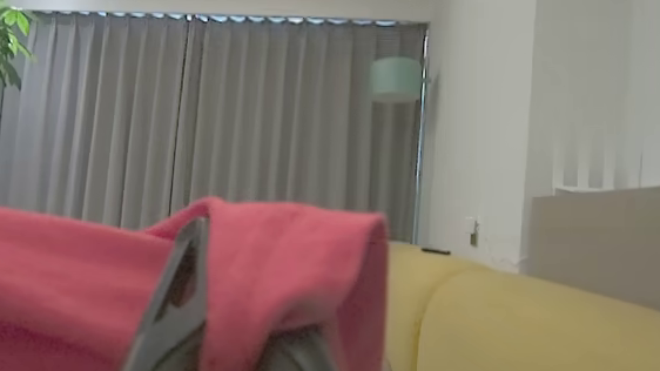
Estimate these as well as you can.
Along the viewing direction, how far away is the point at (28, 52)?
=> The point at (28, 52) has a depth from the camera of 3.3 m.
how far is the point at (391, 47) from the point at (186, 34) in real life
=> The vector from the point at (186, 34) to the point at (391, 47) has a length of 1.3 m.
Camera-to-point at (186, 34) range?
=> The depth of the point at (186, 34) is 3.7 m.
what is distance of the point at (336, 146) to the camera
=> The point at (336, 146) lies at roughly 3.7 m from the camera.
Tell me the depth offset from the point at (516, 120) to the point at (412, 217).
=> Along the viewing axis, the point at (412, 217) lies beyond the point at (516, 120) by 1.7 m.
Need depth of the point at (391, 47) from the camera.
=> The distance from the camera to the point at (391, 47) is 3.8 m.
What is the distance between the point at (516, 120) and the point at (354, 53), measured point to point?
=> In the real scene, the point at (516, 120) and the point at (354, 53) are separated by 1.9 m, point to point.
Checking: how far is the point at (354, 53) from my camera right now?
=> The point at (354, 53) has a depth from the camera of 3.8 m.
